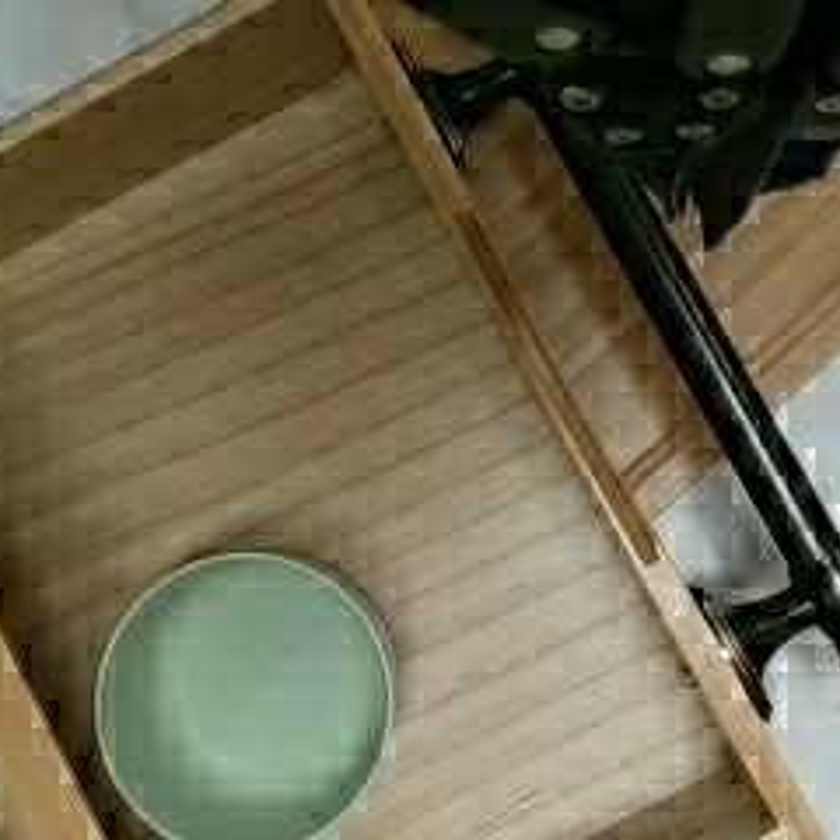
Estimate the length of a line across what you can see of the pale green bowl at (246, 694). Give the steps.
Physical size ≈ 11.6 cm
Edges: (96, 696), (393, 696)
Size in the image = 393 − 96 = 297 px
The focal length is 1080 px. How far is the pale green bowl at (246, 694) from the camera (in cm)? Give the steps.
Distance from the camera = focal length × physical size / size in the image = 1080 × 11.6 / 297 = 42.2 cm
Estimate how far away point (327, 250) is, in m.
0.462
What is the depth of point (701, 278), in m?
0.474
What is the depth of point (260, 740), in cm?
45.0
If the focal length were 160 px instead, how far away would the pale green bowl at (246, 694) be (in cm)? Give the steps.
Distance from the camera = focal length × physical size / size in the image = 160 × 11.6 / 297 = 6.2 cm
